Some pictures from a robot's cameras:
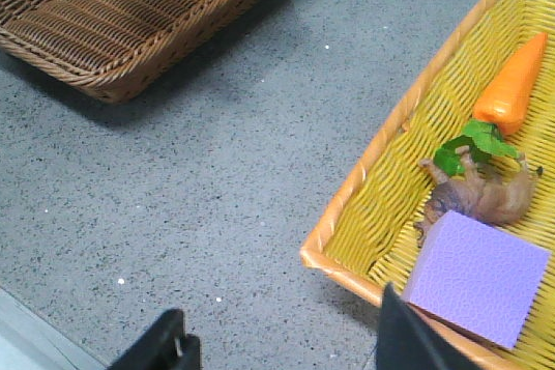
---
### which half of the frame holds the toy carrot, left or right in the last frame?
Right.

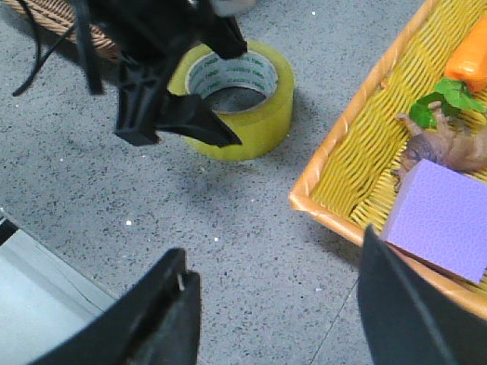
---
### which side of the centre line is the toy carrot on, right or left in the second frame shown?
Right.

